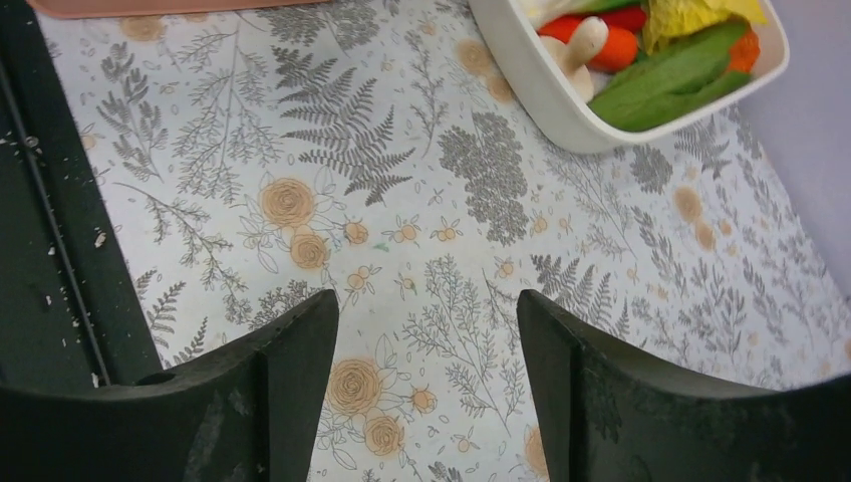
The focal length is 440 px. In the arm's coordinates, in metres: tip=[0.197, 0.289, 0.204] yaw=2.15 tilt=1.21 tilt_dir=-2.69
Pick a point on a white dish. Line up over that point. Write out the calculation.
White dish: pixel (571, 126)
Going straight down, the gripper lands at: (345, 347)
Error right in the image ≈ 0.177 m
Error up in the image ≈ 0.190 m
Image right, in the arm's axes = (cos(yaw), sin(yaw)) = (cos(2.15), sin(2.15)) = (-0.547, 0.837)
Image up, in the arm's axes = (-sin(yaw), cos(yaw)) = (-0.837, -0.547)
Move = error right × image right + error up × image up = 0.177 × (-0.547, 0.837) + 0.190 × (-0.837, -0.547) = (-0.256, 0.044) m
Goal = tip + move = (0.197, 0.289) + (-0.256, 0.044) = (-0.059, 0.333) m
Length of the move = √((-0.256)² + 0.044²) = 0.260 m
Lined up already (within 0.02 m)? 0.260 ≥ 0.02, so no
